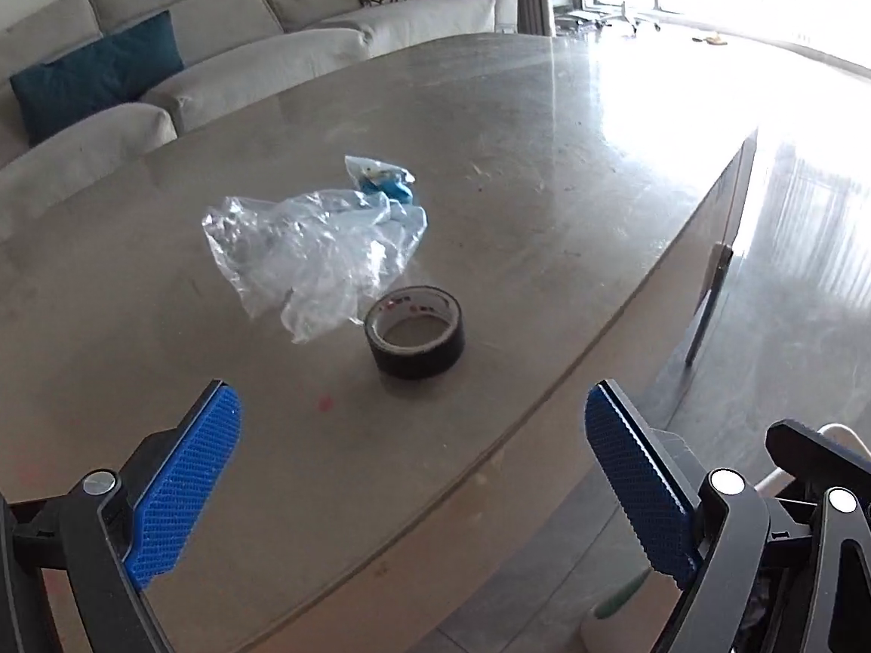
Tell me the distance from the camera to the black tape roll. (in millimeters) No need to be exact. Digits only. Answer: 210
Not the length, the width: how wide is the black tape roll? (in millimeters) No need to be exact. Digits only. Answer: 45
